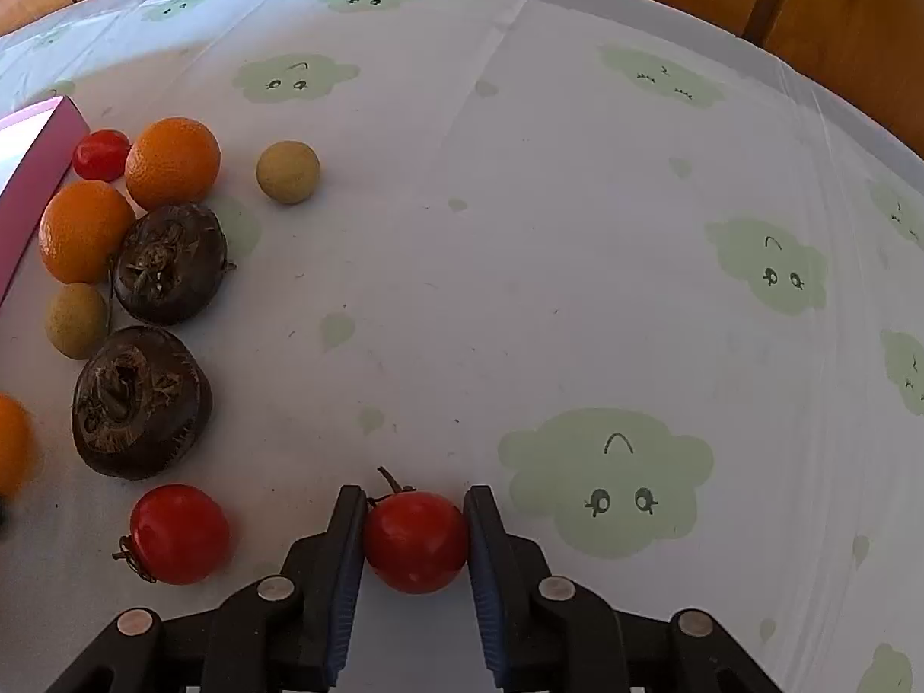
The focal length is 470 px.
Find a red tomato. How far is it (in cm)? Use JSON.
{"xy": [415, 543], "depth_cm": 10.0}
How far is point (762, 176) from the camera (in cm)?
16.0
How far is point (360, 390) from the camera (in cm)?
13.7
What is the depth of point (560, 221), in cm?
15.4
